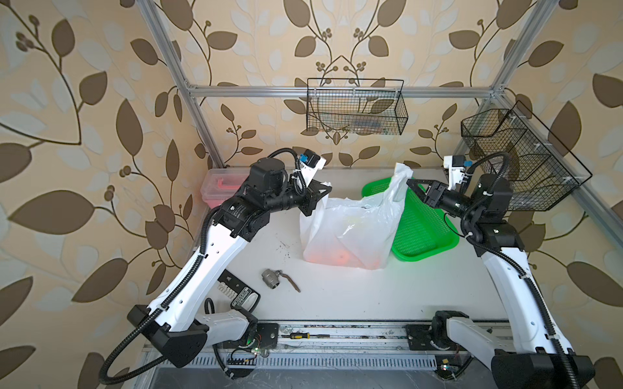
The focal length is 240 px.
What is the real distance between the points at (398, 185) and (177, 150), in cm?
81.4
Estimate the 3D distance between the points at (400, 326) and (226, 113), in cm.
105.8
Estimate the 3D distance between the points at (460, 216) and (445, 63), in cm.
62.1
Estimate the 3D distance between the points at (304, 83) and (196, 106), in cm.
46.5
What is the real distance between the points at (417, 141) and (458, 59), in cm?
36.9
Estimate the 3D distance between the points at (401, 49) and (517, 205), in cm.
62.7
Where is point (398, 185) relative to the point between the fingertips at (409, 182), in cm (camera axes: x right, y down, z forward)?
-2.6, 1.0, 1.0
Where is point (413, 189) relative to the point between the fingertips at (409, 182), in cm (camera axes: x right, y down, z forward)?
-0.2, 2.2, -3.6
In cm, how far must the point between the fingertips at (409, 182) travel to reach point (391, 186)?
5.0
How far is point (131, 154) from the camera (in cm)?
69.3
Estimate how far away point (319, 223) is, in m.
0.691
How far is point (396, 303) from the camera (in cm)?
81.9
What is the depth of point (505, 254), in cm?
46.6
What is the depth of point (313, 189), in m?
0.553
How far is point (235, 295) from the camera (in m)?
0.826
